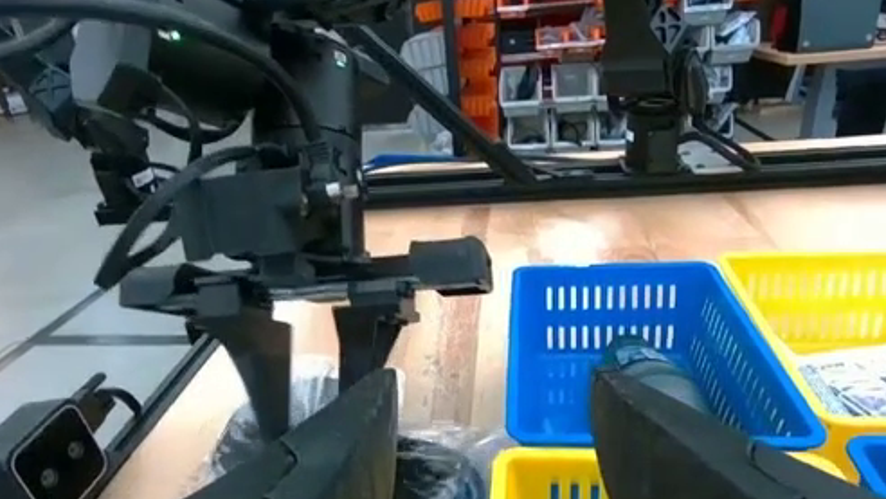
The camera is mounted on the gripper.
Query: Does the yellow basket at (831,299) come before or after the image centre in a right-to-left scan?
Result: before
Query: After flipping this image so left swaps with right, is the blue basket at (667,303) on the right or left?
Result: left
